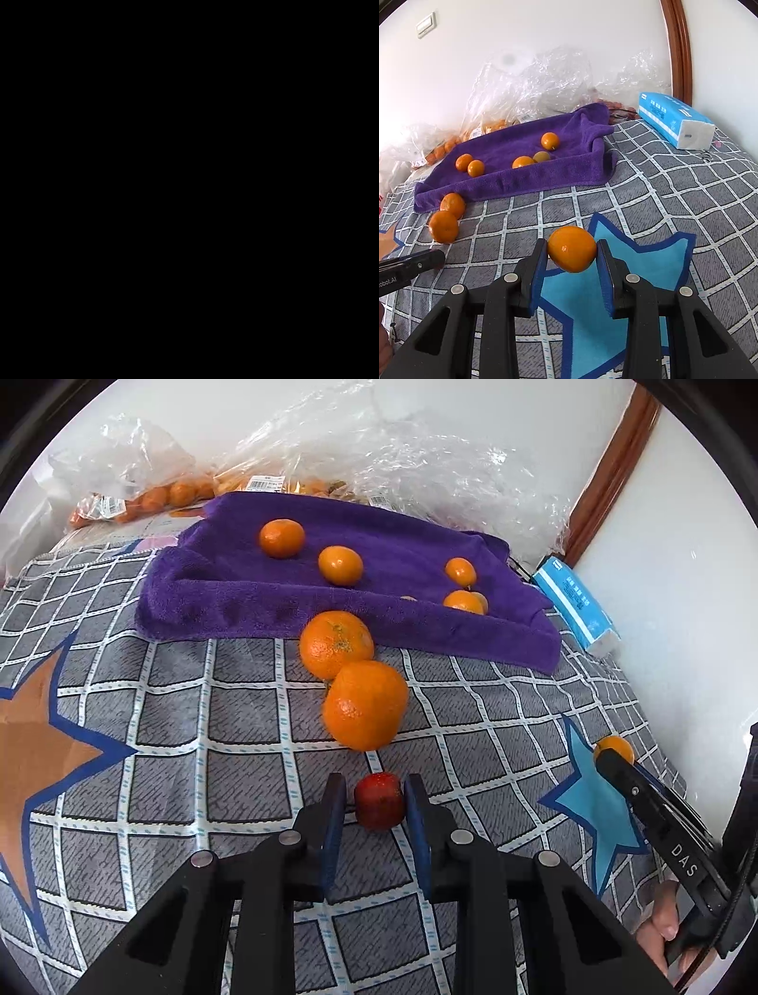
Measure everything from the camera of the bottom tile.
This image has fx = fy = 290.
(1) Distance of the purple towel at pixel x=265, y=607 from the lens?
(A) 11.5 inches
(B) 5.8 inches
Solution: B
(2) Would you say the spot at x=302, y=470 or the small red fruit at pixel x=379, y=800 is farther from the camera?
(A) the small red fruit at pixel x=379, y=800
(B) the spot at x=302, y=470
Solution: B
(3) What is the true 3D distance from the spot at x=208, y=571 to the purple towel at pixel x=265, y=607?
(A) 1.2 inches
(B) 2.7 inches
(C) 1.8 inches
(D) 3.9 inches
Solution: C
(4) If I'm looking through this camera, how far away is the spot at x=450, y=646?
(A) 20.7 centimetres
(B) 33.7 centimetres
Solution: A
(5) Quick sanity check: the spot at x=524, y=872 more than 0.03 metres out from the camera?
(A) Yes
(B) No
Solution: A
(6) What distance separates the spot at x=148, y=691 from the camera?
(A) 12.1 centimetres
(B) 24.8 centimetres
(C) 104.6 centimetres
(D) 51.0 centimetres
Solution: A
